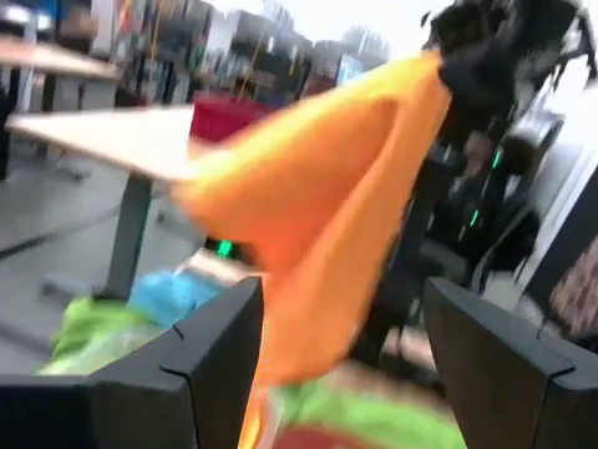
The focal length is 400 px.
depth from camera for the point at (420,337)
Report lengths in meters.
0.84
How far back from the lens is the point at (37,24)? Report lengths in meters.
3.60
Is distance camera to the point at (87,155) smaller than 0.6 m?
Nope
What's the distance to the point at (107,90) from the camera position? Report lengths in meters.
5.40
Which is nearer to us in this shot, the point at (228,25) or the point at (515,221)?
point at (515,221)
